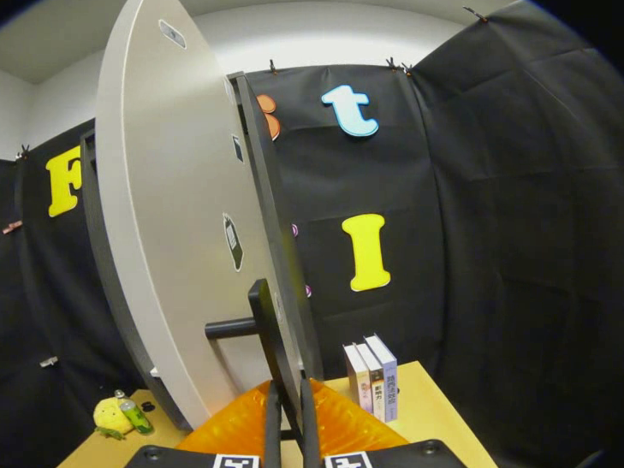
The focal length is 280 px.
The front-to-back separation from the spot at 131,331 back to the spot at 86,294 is thirty centimetres.
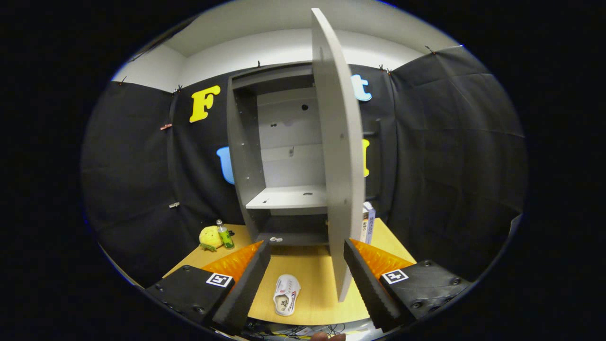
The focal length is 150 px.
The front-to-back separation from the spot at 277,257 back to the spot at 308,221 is twelve centimetres.
